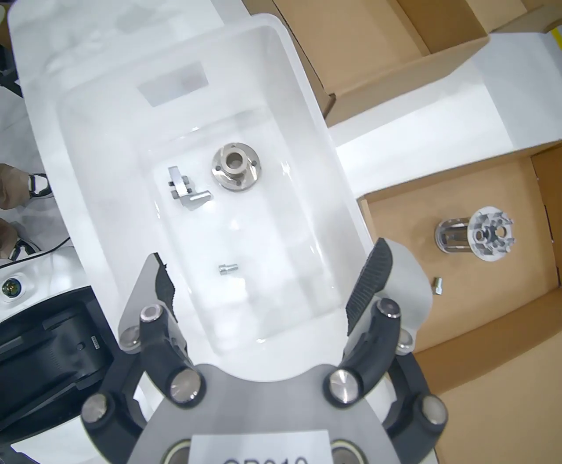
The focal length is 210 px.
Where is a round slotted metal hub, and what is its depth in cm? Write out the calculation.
Pixel: (237, 168)
Opposite edges: (222, 147), (251, 186)
Size in pixels = √((251 − 222)² + (186 − 147)²) = 49 px
Actual size ≈ 5.4 cm
Distance from the camera = focal length × actual size / size in pixels = 210 × 5.4 / 49 = 23.1 cm
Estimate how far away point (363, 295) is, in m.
0.089
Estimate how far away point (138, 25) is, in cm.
24.7
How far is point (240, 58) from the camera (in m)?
0.182
